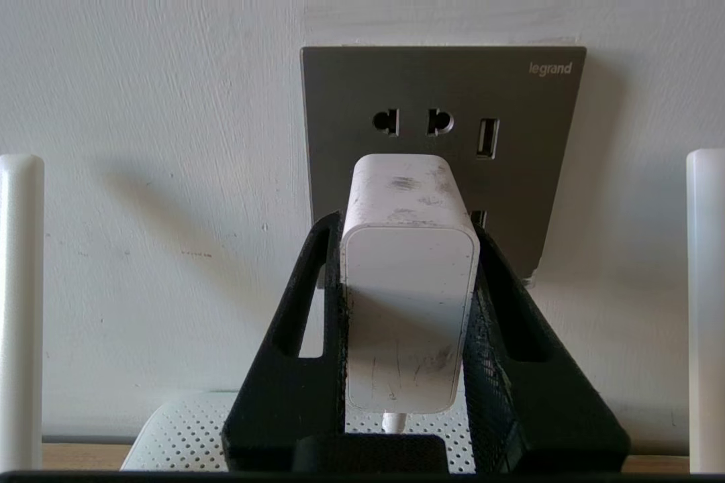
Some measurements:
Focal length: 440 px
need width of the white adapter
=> Around 1.1 inches
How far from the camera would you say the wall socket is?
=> Around 5.3 inches
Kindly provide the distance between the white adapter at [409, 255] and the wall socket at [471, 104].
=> Around 2.6 inches
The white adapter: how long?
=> Around 2.7 inches
